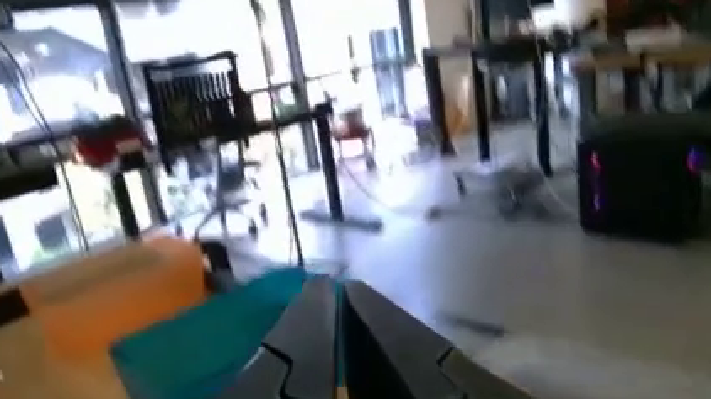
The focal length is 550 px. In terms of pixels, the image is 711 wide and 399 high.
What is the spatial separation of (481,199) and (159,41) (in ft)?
7.897

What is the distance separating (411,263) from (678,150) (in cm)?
127.0

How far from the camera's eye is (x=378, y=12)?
184.08 inches

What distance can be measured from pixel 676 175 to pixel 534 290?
0.837 metres

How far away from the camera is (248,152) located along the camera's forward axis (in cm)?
373.6

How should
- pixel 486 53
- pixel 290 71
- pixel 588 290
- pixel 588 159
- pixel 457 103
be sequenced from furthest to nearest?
pixel 457 103 > pixel 290 71 > pixel 486 53 > pixel 588 159 > pixel 588 290

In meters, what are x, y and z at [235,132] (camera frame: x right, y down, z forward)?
(-0.578, -0.322, 2.574)

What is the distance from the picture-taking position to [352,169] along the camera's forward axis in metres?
4.557

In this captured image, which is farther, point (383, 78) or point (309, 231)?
point (383, 78)

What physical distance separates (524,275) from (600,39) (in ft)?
5.386

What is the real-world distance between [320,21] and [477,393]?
14.844 ft

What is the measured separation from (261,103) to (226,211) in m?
1.178

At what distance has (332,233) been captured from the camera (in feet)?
11.276

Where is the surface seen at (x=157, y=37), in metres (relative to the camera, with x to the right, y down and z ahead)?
(-1.356, -1.108, 3.627)

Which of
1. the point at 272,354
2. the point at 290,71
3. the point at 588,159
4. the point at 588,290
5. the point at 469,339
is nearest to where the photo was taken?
the point at 272,354

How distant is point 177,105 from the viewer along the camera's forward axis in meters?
2.365

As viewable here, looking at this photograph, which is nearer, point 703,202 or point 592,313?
point 592,313

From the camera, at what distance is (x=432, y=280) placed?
2589 millimetres

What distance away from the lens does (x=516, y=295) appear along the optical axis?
7.727ft

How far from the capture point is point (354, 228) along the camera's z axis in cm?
345.0

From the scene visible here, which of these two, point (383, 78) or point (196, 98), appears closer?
point (196, 98)

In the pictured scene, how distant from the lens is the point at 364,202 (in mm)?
3906

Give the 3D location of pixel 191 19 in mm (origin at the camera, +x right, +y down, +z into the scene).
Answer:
(-1158, -1269, 3756)
